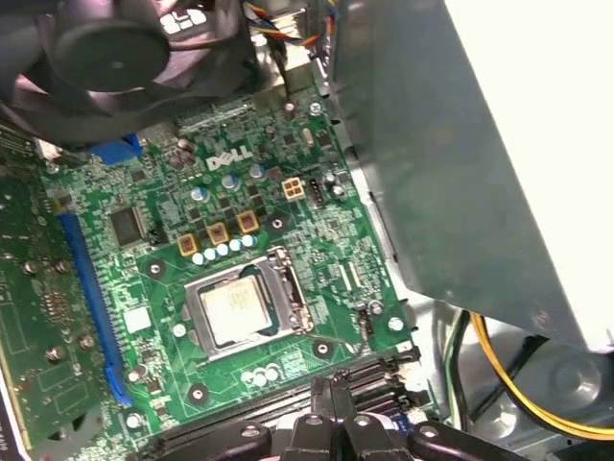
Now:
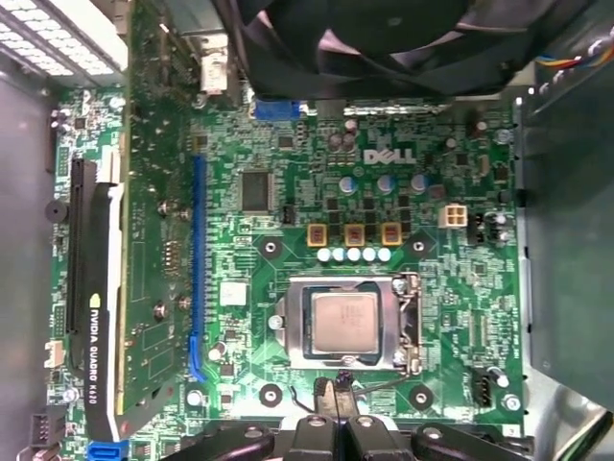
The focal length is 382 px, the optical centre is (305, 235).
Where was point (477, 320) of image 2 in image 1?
[346, 267]
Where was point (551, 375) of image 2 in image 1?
[420, 291]
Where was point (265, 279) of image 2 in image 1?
[160, 296]
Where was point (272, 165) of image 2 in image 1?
[134, 199]
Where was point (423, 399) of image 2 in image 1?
[325, 349]
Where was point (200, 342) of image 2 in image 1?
[118, 370]
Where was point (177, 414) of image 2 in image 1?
[123, 441]
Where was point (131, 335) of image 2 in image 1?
[21, 381]
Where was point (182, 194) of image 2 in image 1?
[54, 251]
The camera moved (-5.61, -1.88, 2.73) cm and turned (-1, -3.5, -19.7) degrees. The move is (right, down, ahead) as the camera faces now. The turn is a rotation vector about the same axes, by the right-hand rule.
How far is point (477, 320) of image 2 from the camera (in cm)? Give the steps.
In image 1: (346, 267)
Lens distortion: small
With the camera's turn undone = (346, 267) rotated by (1, 3.5, 19.7) degrees = (357, 277)
Shift in x = 357 − 477 = -120 px
Pixels from centre = 357 − 305 = 52 px
Depth = (focal length × move right − pixels from centre × move ahead) / shift = (382 × (-5.61) − 52 × 2.73) / (-120) = (-2143.02 − 141.96) / (-120) = -2284.98 / (-120) = 19.0 cm
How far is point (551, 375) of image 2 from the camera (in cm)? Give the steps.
In image 1: (420, 291)
Lens distortion: small
With the camera's turn undone = (420, 291) rotated by (1, 3.5, 19.7) degrees = (420, 325)
Shift in x = 420 − 551 = -131 px
Pixels from centre = 420 − 305 = 115 px
Depth = (focal length × move right − pixels from centre × move ahead) / shift = (382 × (-5.61) − 115 × 2.73) / (-131) = (-2143.02 − 313.95) / (-131) = -2456.97 / (-131) = 18.8 cm
